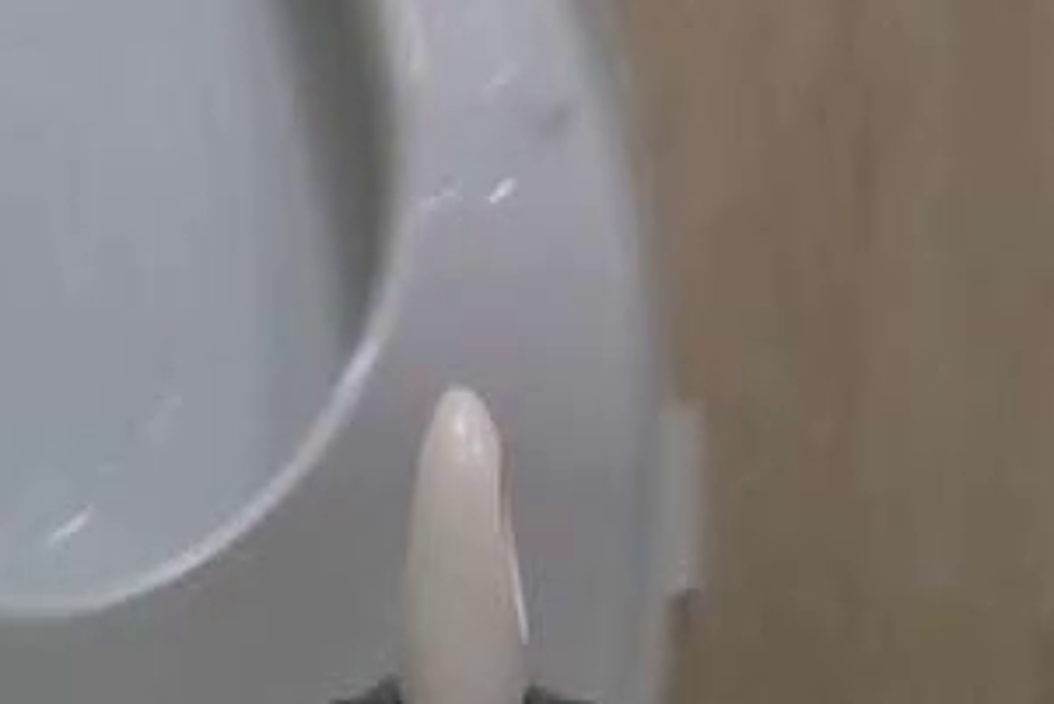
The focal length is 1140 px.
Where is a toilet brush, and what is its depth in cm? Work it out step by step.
Location: (463, 593)
Edges: (407, 626), (527, 626)
Size in pixels = 527 - 407 = 120 px
Actual size ≈ 2.0 cm
Distance from the camera = focal length · actual size / size in pixels = 1140 · 2.0 / 120 = 19.0 cm
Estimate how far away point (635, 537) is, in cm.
31.1
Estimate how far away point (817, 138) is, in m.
0.704
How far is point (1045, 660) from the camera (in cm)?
56.6
